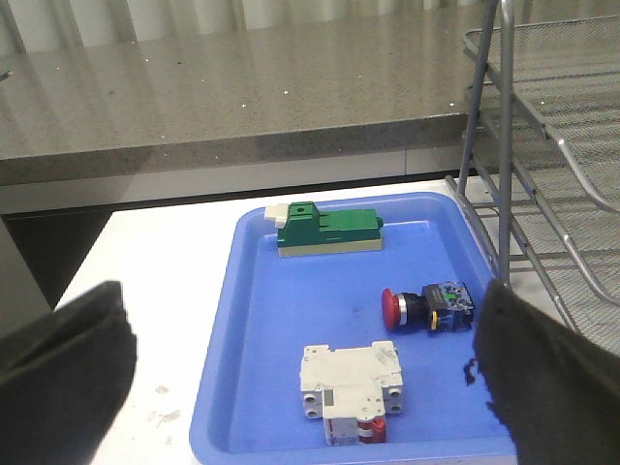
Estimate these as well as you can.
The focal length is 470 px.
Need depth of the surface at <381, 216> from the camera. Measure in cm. 56.7
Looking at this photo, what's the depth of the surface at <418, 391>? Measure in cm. 37.8
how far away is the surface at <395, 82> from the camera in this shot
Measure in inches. 28.3
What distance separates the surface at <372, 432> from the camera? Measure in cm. 33.1
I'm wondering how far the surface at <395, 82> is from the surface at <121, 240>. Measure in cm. 45.0
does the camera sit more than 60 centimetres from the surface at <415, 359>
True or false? False.
